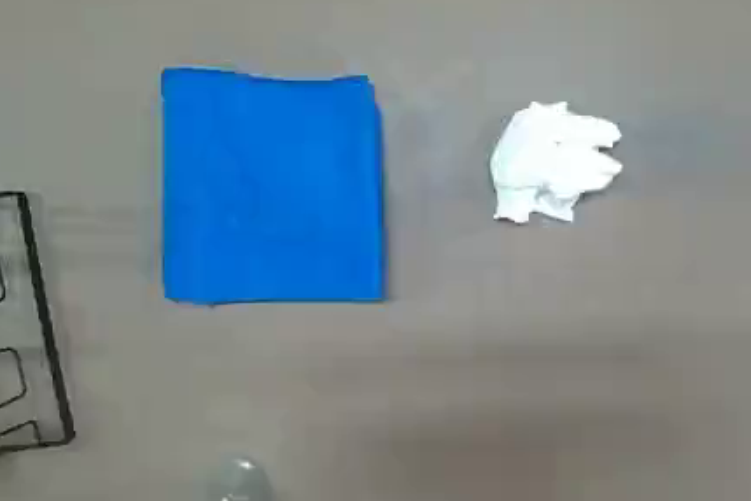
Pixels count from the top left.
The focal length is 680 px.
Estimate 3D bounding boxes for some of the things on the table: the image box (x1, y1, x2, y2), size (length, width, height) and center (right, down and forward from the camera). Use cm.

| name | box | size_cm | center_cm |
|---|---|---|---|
| crumpled white tissue | [490, 102, 621, 224] | [10.6, 9.4, 2.4] | [14.9, -7.4, 56.4] |
| blue folded cloth | [161, 68, 385, 305] | [18.8, 18.3, 2.6] | [-8.5, -5.0, 59.2] |

